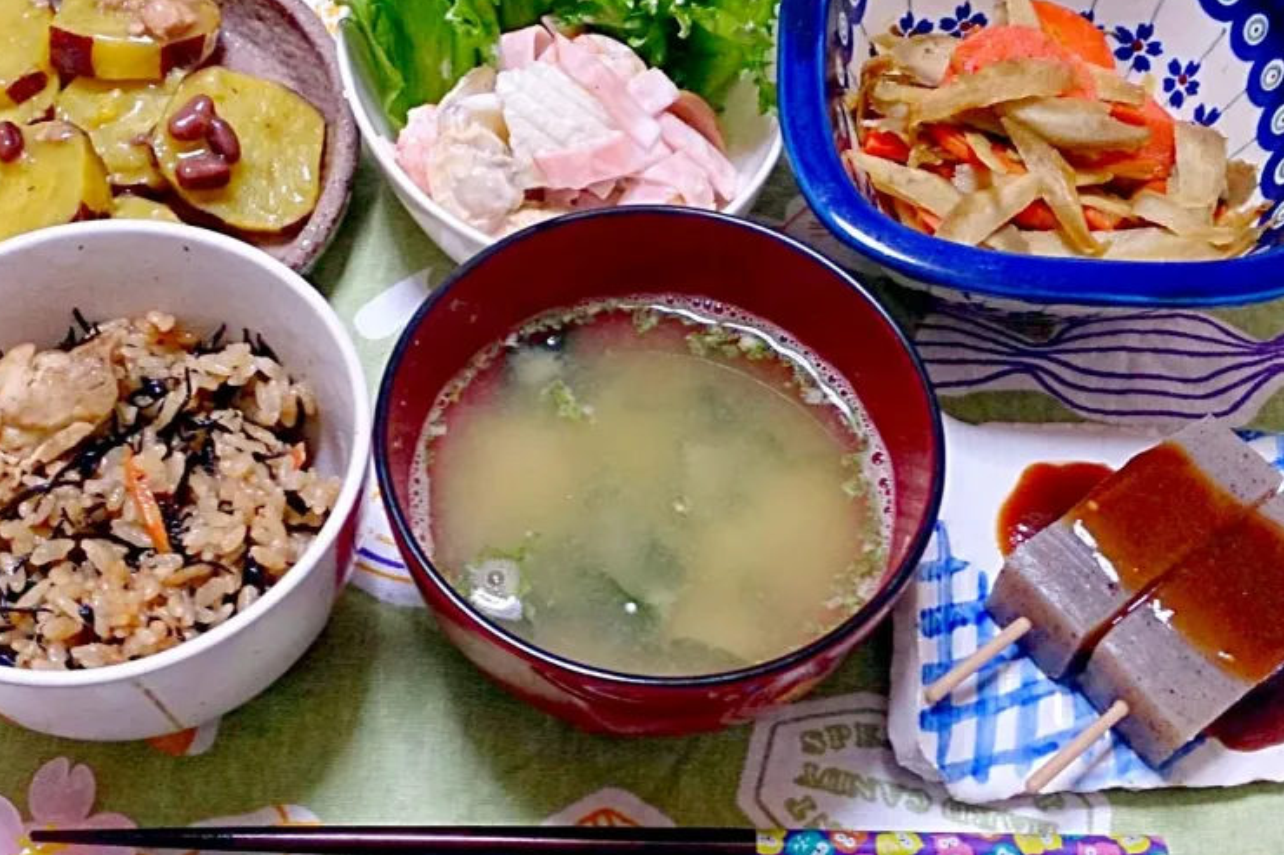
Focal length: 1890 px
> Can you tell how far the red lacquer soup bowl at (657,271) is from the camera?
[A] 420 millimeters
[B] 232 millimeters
A
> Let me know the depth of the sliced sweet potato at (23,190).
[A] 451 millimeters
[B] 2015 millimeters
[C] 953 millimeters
A
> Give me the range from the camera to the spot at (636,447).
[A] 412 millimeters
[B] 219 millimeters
A
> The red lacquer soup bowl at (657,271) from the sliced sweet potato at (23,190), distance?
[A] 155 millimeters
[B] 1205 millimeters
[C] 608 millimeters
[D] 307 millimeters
A
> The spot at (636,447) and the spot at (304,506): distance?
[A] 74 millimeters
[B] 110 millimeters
A
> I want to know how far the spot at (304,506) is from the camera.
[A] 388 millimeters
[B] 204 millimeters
A
